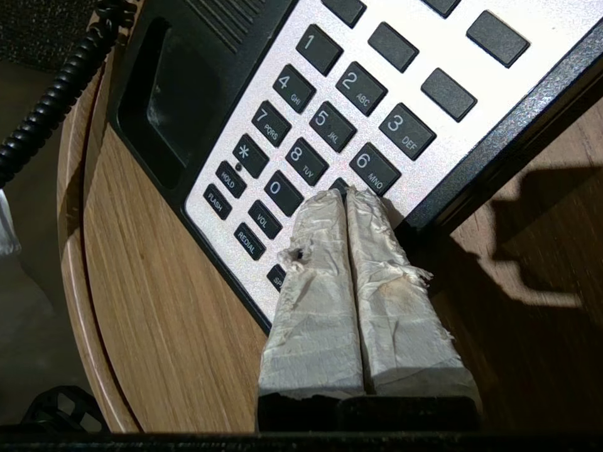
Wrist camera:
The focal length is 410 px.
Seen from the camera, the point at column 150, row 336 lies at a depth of 10 inches.
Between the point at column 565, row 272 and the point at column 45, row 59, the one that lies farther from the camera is the point at column 45, row 59.
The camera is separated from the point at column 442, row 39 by 4 inches.
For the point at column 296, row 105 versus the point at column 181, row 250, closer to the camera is the point at column 296, row 105.
